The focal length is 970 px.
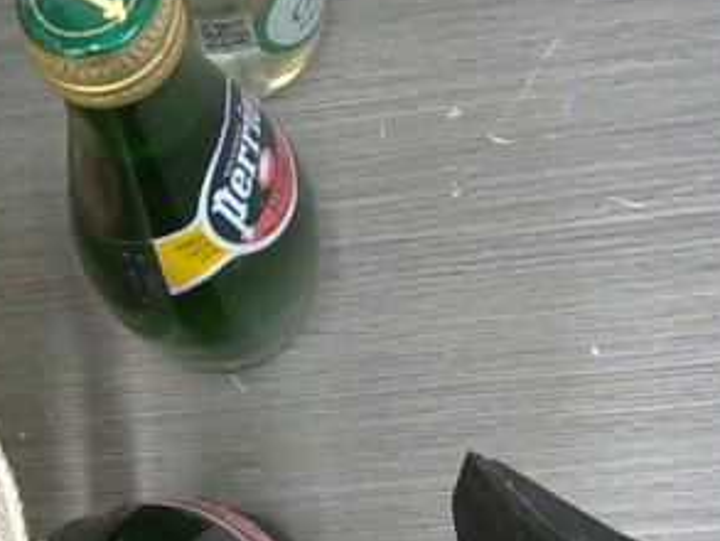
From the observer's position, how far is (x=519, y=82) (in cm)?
36.0

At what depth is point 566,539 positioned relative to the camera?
10.8 centimetres

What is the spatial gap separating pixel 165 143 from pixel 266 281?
0.225 feet

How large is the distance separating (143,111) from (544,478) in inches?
7.88

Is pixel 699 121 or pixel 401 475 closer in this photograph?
pixel 401 475

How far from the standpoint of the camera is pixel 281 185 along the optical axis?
23.6 cm

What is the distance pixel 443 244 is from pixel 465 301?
0.070 feet

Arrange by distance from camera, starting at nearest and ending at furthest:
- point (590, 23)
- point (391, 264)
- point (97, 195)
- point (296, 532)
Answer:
point (97, 195), point (296, 532), point (391, 264), point (590, 23)

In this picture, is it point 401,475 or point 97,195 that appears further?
point 401,475

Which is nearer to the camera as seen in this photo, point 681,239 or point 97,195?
point 97,195

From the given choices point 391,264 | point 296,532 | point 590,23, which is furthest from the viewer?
point 590,23

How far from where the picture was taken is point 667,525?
1.042 feet

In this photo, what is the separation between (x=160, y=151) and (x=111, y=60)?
0.034 metres

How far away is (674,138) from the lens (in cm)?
35.4

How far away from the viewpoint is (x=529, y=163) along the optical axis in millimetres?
351

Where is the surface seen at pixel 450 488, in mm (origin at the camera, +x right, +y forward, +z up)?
(29, 320, -72)

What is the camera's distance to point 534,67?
14.22 inches

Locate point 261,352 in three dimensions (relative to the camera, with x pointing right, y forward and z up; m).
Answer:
(-0.031, 0.303, -0.026)

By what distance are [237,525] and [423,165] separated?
18.6 centimetres

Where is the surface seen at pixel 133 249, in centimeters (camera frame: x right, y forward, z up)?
(-5.2, 22.0, 0.5)

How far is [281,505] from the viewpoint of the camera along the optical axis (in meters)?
0.318

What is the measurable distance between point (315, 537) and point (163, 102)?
18.3 cm

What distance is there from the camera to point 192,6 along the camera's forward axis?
28.2 cm
